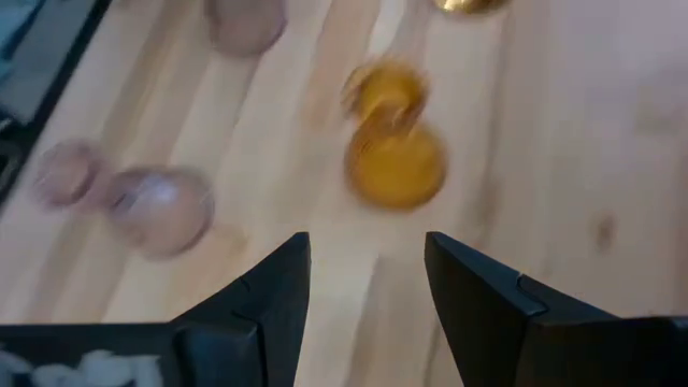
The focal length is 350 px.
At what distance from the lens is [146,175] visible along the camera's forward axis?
0.23 meters

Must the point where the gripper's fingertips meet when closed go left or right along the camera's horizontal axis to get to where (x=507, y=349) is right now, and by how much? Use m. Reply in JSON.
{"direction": "right", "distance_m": 0.021}

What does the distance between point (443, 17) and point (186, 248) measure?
260 millimetres

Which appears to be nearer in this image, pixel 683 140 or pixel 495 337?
pixel 495 337

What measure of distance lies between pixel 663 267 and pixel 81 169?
0.32 meters

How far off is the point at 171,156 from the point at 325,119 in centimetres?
12.8

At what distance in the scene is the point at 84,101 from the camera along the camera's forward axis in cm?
31.8

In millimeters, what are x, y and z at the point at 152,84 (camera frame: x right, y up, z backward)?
(-169, 94, -307)

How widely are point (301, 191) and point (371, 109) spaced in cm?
10.4

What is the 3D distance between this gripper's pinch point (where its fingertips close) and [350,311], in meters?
0.12

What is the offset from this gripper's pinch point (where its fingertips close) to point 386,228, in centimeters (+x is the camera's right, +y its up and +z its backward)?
(1.8, -0.6, -11.9)

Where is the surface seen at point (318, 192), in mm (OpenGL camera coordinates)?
(-16, -2, -244)

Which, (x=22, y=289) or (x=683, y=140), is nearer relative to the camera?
(x=683, y=140)

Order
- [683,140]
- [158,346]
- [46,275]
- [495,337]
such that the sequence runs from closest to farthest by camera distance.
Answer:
[158,346] < [495,337] < [683,140] < [46,275]

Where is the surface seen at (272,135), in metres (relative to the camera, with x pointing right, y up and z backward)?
(-0.053, 0.041, -0.266)

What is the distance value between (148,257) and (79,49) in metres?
0.24

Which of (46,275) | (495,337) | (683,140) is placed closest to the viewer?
(495,337)

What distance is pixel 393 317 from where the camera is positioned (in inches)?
8.29

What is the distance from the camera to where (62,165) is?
0.595ft

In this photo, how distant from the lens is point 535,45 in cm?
24.6

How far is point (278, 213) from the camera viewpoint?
0.25m

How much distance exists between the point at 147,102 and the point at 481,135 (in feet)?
0.90

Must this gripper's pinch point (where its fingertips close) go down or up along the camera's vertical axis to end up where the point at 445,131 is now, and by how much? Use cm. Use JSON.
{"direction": "up", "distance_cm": 5.9}

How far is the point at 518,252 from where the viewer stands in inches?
8.17

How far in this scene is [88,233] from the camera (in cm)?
27.3

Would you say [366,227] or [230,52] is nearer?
[366,227]

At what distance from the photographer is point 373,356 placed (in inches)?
8.11
